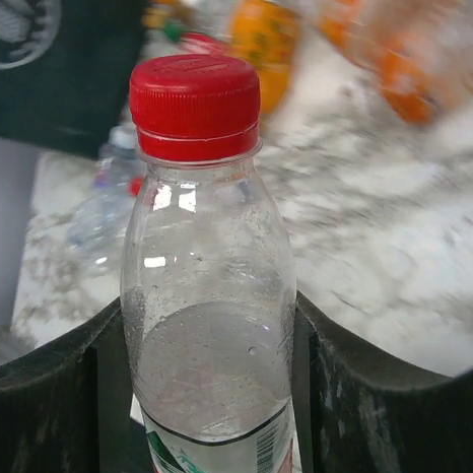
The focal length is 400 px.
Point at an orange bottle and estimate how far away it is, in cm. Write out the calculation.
Position in the image: (266, 27)
Opposite edges: (229, 48), (292, 62)
Size in pixels = √((292 - 229)² + (62 - 48)²) = 65 px
True size ≈ 5.8 cm
Distance from the camera = focal length × true size / size in pixels = 400 × 5.8 / 65 = 35.7 cm
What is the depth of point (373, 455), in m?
0.061
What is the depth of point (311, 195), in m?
0.349
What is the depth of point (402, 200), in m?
0.297
